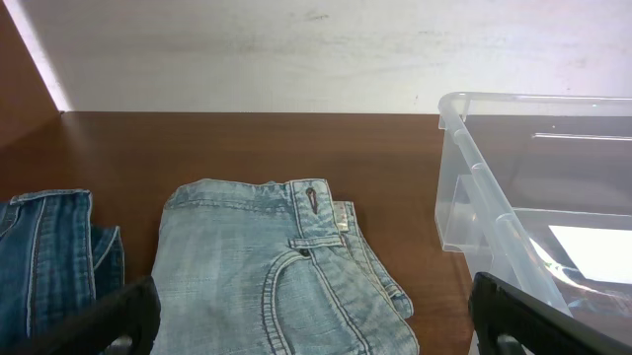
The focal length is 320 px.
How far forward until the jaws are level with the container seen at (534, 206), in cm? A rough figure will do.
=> 24 centimetres
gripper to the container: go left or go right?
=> right
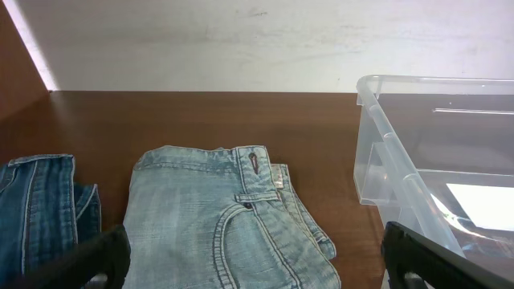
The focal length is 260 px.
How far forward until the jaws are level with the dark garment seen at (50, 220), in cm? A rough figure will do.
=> 12 centimetres
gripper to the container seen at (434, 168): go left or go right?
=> right
